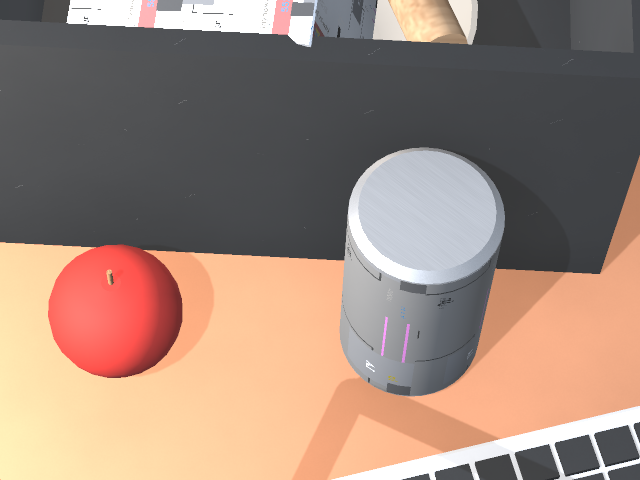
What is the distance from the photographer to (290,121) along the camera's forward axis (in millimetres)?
790

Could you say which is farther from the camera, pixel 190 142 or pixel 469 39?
pixel 469 39

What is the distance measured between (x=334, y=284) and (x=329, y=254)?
0.048 feet

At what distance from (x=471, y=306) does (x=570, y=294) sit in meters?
0.112

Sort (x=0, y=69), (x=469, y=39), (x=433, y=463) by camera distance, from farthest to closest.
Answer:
(x=469, y=39)
(x=433, y=463)
(x=0, y=69)

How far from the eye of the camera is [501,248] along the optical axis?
0.880 metres

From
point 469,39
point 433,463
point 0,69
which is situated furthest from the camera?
point 469,39

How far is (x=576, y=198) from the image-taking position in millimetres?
836

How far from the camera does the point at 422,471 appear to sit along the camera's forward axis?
832mm

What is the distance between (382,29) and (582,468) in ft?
0.855

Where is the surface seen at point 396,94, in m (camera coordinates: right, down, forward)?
(0.032, -0.061, 0.768)

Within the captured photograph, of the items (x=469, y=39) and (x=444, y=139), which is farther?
(x=469, y=39)

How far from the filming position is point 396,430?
2.809ft

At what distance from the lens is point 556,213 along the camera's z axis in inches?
33.40

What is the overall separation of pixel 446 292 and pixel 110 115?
163mm

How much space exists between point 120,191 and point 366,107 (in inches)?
5.39

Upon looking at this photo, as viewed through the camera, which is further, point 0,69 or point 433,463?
point 433,463

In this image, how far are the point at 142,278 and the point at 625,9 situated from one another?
24.4 cm

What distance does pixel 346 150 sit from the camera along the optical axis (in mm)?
809

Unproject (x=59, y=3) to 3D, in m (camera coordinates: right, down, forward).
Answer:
(-0.136, -0.124, 0.965)

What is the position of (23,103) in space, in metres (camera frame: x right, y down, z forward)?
(-0.127, -0.058, 0.788)

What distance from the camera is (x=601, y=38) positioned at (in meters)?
0.849

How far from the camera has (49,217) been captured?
875mm
